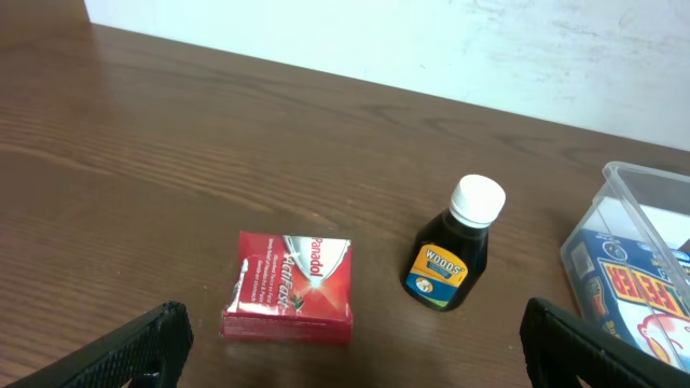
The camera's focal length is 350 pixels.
To separate the white cap at (478,199) from the gripper, is it good advice to move the white cap at (478,199) toward the camera image's left? no
Which has less clearance from the photo's top edge, the small dark brown bottle at (446,267) or the white cap at (478,199)? the white cap
If the robot grabbed at the view's centre and missed the white cap at (478,199), which way should the next attempt move, left or right? right
With y measured upward from the image's bottom edge, is the y of the small dark brown bottle at (446,267) less than the y of the white cap at (478,199)? yes
